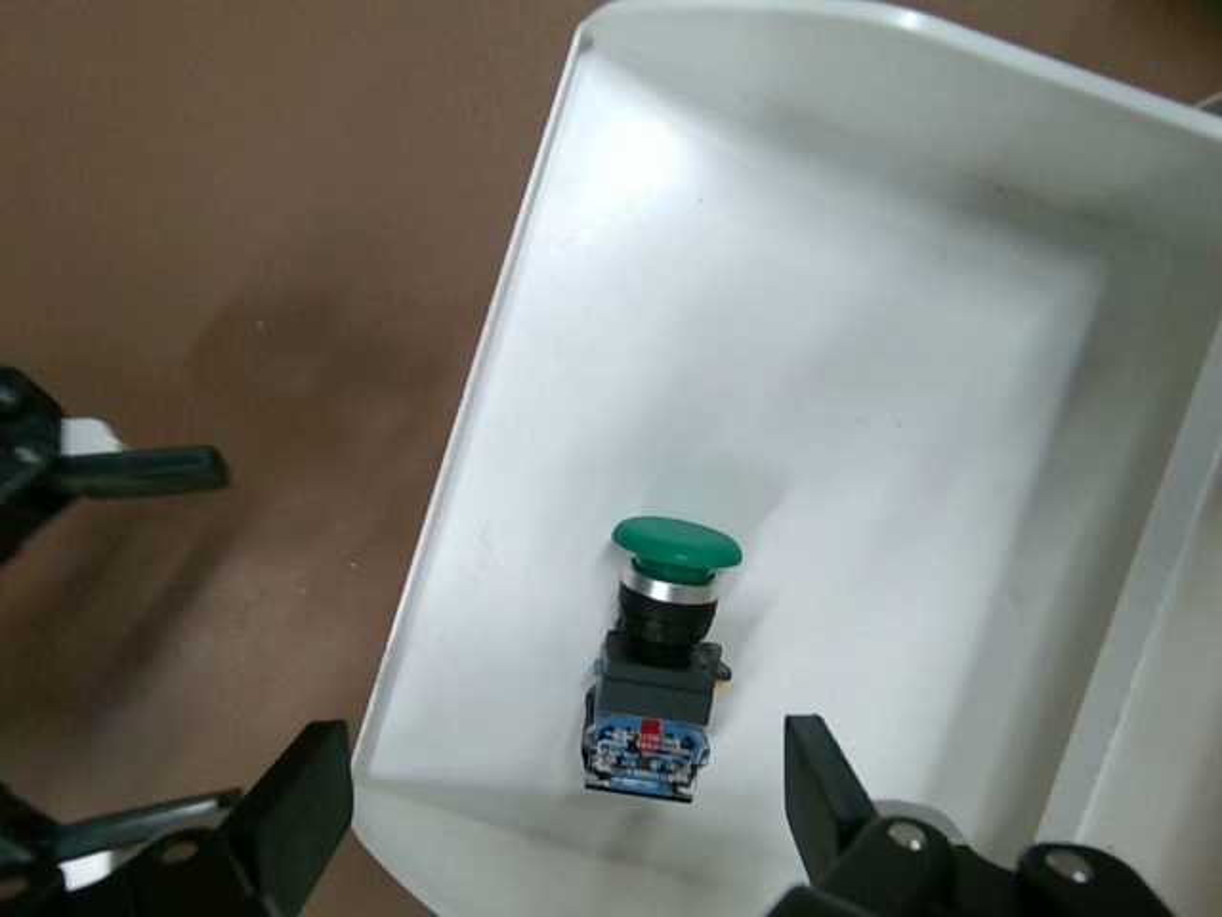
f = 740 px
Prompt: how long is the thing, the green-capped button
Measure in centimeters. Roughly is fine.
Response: 4 cm

